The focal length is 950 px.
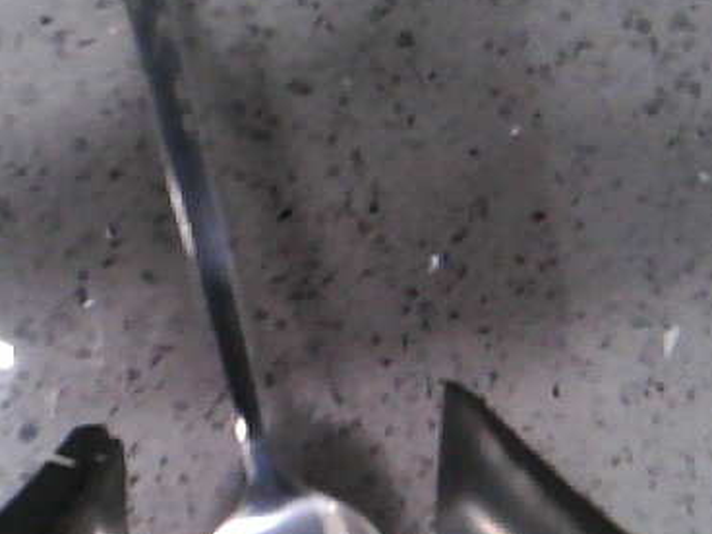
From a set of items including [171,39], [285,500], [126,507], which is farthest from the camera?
[285,500]

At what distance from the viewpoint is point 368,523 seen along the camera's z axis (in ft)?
0.570

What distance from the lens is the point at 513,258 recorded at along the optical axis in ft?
0.559

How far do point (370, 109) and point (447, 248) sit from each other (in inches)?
1.10

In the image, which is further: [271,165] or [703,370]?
[703,370]

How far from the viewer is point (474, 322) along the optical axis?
171 mm

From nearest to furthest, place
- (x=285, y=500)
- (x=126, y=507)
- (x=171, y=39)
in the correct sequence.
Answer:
(x=126, y=507), (x=171, y=39), (x=285, y=500)

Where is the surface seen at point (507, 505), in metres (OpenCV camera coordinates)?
(0.014, 0.022, 0.093)

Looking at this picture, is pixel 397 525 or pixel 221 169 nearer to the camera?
pixel 221 169

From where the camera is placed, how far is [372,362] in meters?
0.169

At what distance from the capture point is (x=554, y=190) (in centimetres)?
16.9

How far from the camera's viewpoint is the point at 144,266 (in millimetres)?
156

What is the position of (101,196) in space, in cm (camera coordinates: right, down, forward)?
(-4.1, -1.1, 15.2)

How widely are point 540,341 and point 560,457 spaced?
23 mm

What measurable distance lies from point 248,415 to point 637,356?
72 mm

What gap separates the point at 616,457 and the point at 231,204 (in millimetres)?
87

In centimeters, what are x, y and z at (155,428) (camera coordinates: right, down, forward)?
(-3.4, 2.8, 16.2)

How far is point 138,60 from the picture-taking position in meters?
0.148

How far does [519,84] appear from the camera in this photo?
164 mm

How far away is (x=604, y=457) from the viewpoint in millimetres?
183

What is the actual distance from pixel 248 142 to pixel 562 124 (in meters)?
0.054

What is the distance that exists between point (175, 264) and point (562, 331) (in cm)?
7.0

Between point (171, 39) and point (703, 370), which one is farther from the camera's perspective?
point (703, 370)
